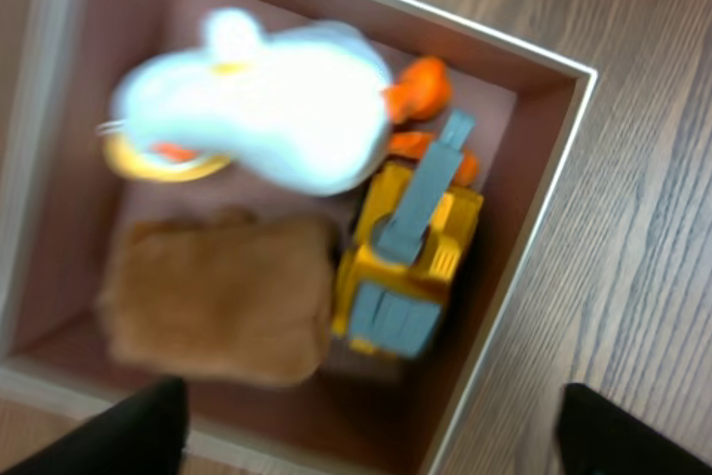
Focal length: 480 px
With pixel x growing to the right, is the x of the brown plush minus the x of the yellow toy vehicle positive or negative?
Negative
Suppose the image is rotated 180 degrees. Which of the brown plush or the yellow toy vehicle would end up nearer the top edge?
The brown plush
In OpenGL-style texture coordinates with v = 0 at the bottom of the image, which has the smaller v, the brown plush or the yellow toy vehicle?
The brown plush
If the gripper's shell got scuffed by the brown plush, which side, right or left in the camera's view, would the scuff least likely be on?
Right
